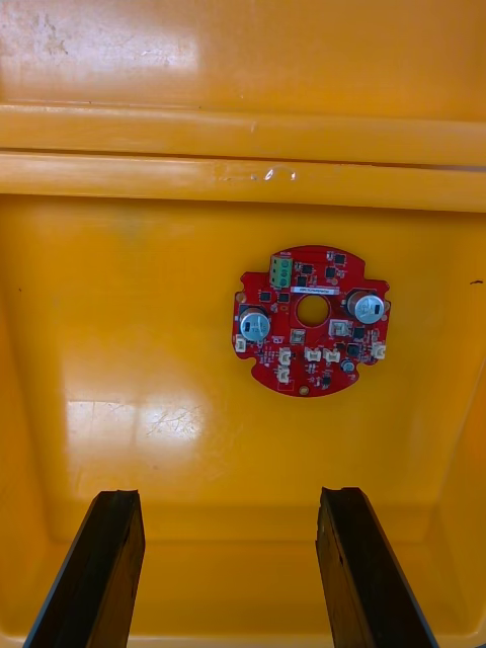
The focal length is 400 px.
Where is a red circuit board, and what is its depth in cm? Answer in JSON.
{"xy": [329, 356], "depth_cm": 23.5}
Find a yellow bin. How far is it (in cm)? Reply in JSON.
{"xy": [134, 187], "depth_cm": 15.0}
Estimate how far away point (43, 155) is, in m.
0.14
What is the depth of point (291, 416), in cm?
26.8
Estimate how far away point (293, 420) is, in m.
0.27
